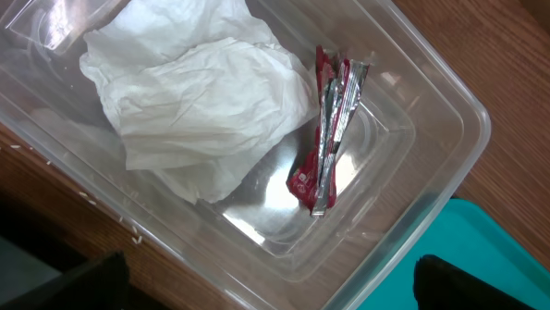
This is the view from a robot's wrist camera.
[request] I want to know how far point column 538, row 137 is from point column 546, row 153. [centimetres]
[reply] 2.1 cm.
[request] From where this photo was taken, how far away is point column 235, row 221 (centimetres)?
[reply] 26.8 cm.
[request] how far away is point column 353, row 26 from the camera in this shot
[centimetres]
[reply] 21.3 cm.
